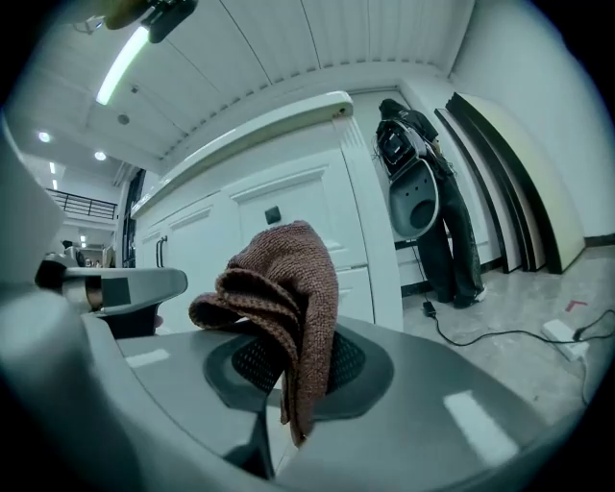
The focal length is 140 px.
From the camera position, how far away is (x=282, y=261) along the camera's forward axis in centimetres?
7.9

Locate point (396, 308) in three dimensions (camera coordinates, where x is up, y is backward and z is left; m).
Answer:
(-0.122, -0.217, -0.156)

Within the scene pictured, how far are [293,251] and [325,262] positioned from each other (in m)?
0.02

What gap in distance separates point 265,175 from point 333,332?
0.30 metres

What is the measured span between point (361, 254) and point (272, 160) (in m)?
0.27

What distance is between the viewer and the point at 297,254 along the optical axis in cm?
7.9

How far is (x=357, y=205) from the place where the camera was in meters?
0.25

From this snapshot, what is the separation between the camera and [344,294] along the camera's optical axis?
0.24m

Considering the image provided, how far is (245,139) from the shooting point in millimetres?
297

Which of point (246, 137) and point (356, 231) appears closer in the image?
point (356, 231)

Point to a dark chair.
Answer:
(412, 183)

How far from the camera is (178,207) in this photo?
36.9 cm

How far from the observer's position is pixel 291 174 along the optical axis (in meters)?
0.27

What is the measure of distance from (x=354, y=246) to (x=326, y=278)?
0.18 m

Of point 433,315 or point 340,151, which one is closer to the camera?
point 340,151

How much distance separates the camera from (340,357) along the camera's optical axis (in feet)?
0.22

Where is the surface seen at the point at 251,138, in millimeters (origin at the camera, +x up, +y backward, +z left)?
(246, -298, 137)

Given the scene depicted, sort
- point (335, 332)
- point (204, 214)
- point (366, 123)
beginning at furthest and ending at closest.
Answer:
1. point (366, 123)
2. point (204, 214)
3. point (335, 332)
